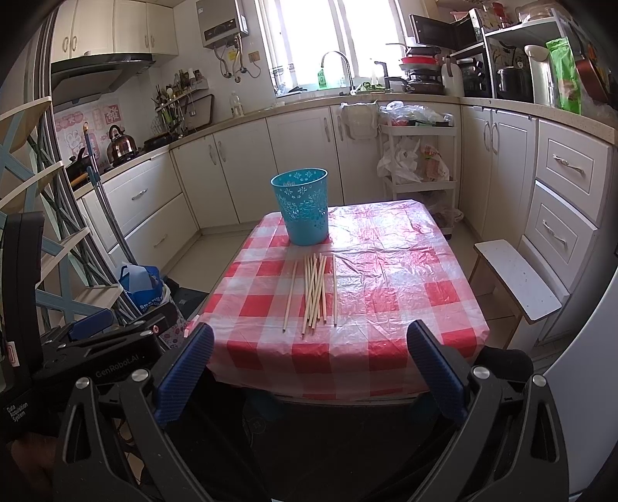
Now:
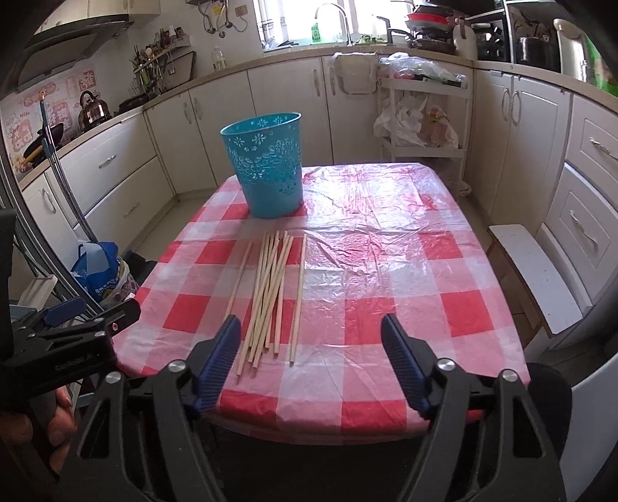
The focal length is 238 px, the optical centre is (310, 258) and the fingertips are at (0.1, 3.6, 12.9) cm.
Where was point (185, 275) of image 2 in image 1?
[250, 283]
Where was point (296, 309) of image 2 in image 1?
[334, 297]
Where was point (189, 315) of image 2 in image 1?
[259, 307]
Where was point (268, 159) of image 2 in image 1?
[308, 204]
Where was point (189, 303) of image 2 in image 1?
[257, 300]
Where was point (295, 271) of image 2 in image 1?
[330, 277]
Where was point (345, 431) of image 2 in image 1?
[371, 358]
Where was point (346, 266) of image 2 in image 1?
[363, 272]
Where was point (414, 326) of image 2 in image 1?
[407, 301]
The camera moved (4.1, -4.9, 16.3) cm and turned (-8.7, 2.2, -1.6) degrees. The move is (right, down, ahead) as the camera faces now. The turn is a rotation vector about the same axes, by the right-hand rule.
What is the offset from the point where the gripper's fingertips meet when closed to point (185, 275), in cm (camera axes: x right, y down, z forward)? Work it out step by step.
Match in image 1: (250, 283)
Lens distortion: too large to triangulate
Estimated depth ≈ 31.4 cm
Right of the camera ≈ -18.2 cm
Down from the camera ≈ 2.6 cm
From the fingertips = (right, down, depth) - fingertips = (-18.2, 2.6, 31.4) - (0.1, 3.6, 12.9) = (-18.3, -1.0, 18.5) cm
Is that point where the fingertips would close? no
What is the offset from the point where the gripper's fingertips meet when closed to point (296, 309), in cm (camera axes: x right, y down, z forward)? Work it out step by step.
Match in image 1: (334, 297)
Lens distortion: small
Corrected for the turn = (334, 297) rotated by (8.7, -2.2, 1.6) degrees = (324, 261)
Disparity in y = 261 - 309 = -48 px
Pixels from centre = 261 - 258 = 3 px
Depth = (focal length * move down - pixels from centre * move ahead) / disparity = (238 * (-4.9) - 3 * 16.3) / (-48) = (-1166.2 - 48.9) / (-48) = -1215.1 / (-48) = 25.3 cm
Right of the camera = (x - centre x) * depth / focal length = (296 - 310) * 25.3 / 238 = -1.5 cm
Down from the camera = (y - centre y) * depth / focal length = (309 - 258) * 25.3 / 238 = 5.4 cm
From the fingertips = (right, down, depth) - fingertips = (-1.5, 5.4, 25.3) - (0.1, 3.6, 12.9) = (-1.6, 1.8, 12.4) cm
Is that point where the fingertips would close? no
